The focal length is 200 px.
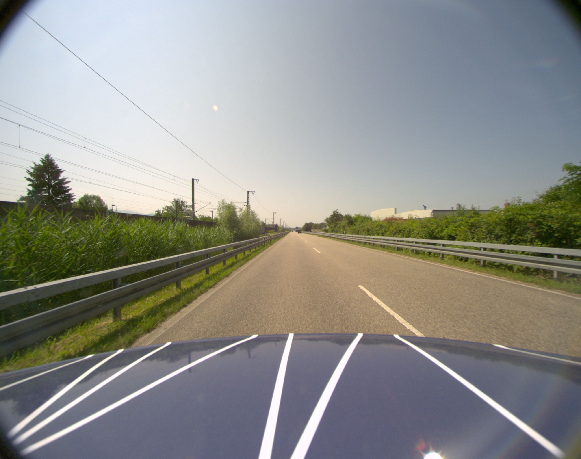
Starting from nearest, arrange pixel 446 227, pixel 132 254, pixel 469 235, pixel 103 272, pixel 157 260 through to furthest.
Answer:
pixel 103 272, pixel 132 254, pixel 157 260, pixel 469 235, pixel 446 227

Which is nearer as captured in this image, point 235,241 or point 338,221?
point 235,241

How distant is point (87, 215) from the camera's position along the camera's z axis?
9951 millimetres

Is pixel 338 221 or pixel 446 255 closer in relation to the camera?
pixel 446 255

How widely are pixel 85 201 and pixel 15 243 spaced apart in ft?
171

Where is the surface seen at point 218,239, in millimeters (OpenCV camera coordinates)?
(-4588, 483, 12791)

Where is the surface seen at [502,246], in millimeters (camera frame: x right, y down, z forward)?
(8214, 581, 7959)

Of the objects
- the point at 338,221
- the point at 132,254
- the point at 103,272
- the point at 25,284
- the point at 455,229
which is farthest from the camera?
the point at 338,221

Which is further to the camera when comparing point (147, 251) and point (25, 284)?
point (147, 251)

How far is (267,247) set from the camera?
18.7m

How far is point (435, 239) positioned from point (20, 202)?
8401 cm

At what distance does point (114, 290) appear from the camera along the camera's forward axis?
3640mm

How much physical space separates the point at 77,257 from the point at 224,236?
10360 millimetres

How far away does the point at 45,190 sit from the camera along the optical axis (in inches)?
2087

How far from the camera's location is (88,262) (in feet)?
15.7

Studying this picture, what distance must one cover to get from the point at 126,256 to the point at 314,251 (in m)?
11.7

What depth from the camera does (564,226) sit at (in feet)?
20.5

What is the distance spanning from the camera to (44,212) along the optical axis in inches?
323

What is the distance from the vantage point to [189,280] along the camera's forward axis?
18.6ft

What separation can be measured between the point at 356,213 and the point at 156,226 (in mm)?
30852

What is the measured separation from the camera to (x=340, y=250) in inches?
602

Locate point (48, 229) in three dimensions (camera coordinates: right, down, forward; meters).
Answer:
(-6.20, -0.05, 5.20)

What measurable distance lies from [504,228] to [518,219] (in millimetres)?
708
